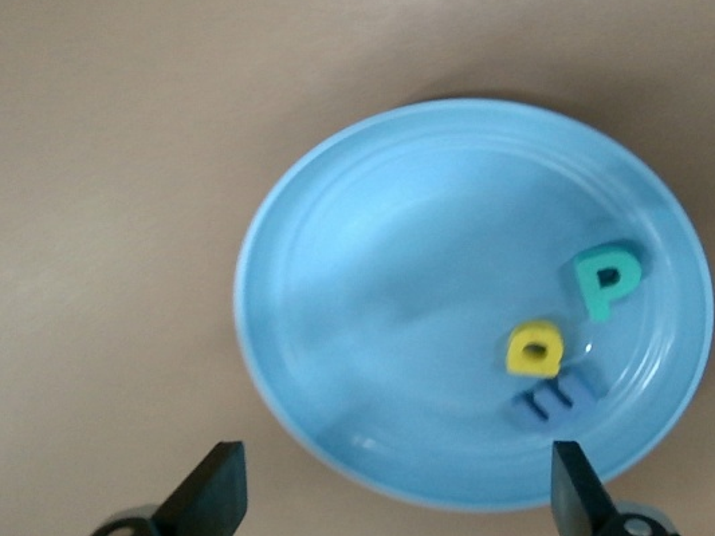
Prompt: What would you say the width of the blue plate located at x=401, y=198 is? I need it in centimetres.
Response: 19.5

Prompt: What's the z-distance of the blue plate located at x=401, y=198 from the camera? I need it in centimetres.
Response: 21.7

